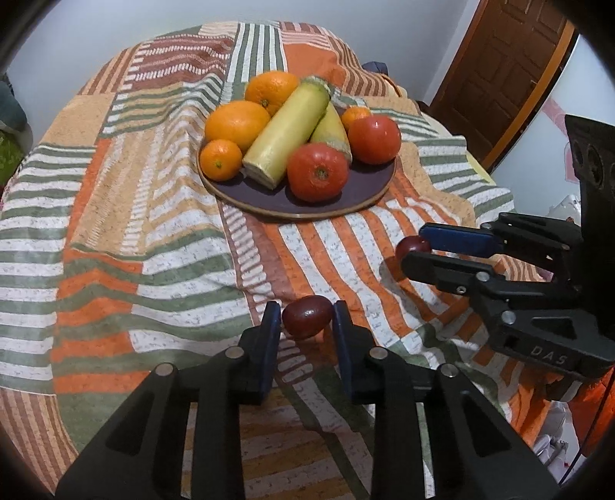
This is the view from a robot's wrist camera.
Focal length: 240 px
Q1. What distance separates the small dark red fruit at (306,316) from point (502,218)? Tell me briefly. If something is missing from the image, reply 'absent'.
A1. 15.4 cm or so.

Q2. Tell me the distance from the viewpoint to point (367,247). Answer in a sentence.
A2. That's 16.6 cm.

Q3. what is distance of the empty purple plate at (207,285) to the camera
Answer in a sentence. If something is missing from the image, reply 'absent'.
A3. absent

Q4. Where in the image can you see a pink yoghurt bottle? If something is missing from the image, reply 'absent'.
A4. absent

Q5. Of point (502,252) and point (421,313), which has the smaller depth? Answer in a sentence.
A5. The nearer one is point (502,252).

